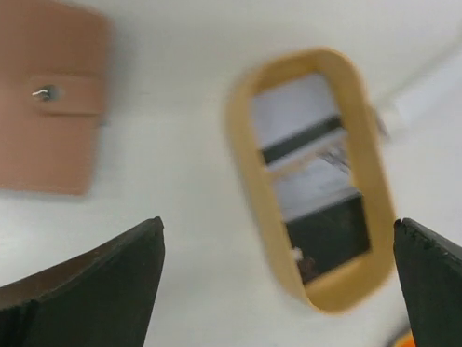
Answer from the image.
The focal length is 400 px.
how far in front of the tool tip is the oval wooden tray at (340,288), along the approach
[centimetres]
5.7

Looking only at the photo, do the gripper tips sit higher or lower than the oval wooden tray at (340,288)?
higher

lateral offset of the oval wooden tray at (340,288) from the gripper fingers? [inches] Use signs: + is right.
+1.9

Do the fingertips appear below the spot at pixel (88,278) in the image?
no

